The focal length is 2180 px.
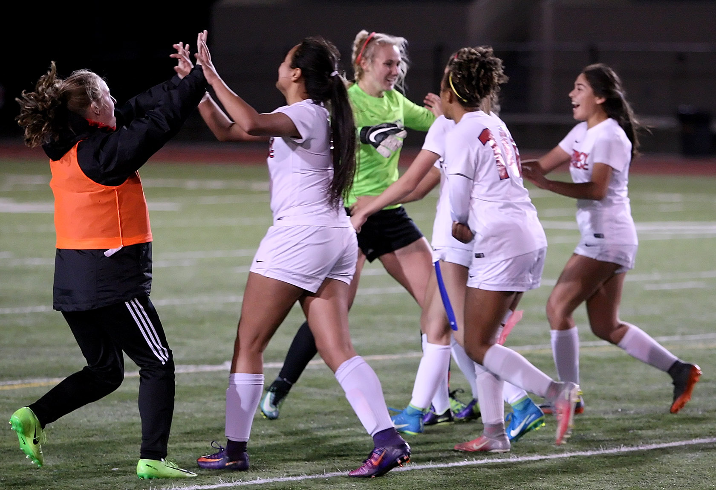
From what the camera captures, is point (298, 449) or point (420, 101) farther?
point (420, 101)

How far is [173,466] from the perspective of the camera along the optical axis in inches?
382

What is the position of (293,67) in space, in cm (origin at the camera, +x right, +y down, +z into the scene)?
(-29, -80, 975)

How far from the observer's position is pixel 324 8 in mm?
70062

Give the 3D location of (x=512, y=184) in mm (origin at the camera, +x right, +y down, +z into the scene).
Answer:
(726, -285, 10258)

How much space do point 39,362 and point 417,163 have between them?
481 centimetres

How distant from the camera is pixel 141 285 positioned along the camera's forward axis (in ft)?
31.2

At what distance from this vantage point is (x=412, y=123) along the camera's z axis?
13.5 m

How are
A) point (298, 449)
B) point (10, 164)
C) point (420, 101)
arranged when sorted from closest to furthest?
point (298, 449)
point (10, 164)
point (420, 101)

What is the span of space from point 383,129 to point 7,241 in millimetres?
14835

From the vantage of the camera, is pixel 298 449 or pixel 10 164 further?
pixel 10 164

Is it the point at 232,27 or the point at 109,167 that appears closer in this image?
the point at 109,167

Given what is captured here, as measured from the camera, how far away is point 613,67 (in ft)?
200

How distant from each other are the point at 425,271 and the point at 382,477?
300cm

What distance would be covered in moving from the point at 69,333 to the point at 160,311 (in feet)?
6.20

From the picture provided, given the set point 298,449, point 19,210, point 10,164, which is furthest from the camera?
point 10,164

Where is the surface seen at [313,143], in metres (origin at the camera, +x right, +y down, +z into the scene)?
(-0.20, -0.45, 9.70)

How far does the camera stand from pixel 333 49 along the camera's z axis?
32.9 feet

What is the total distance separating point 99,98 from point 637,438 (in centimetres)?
354

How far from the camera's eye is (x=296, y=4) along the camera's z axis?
233 ft

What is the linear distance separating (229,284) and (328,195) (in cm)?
1166

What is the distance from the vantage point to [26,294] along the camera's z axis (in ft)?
65.3

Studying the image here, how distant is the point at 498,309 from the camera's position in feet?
33.7
